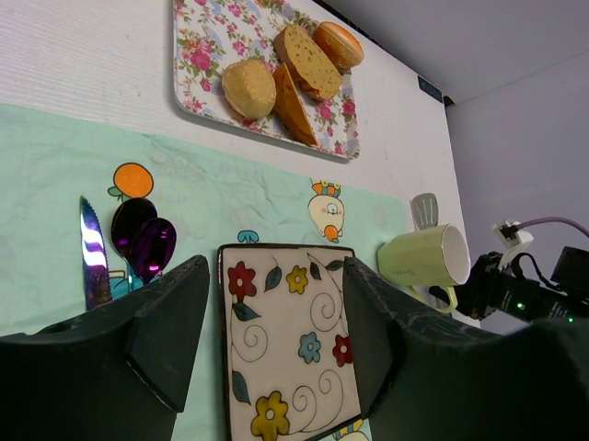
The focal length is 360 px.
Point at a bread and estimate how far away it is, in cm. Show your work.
Location: (249, 88)
Opposite edges: (239, 62), (261, 118)
Size in the image = sqrt((261 - 239)^2 + (118 - 62)^2) = 60 px
True size: about 6.5 cm
Distance = focal length * true size / size in the image = 360 * 6.5 / 60 = 39.0 cm
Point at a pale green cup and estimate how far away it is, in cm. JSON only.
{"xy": [419, 257], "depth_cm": 48.5}
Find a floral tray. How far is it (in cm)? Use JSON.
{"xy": [192, 83], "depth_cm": 39.0}
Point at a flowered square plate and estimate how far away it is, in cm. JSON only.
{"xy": [285, 349], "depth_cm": 39.7}
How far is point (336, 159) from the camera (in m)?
0.534
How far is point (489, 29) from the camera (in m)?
0.670
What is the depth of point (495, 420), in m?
0.046
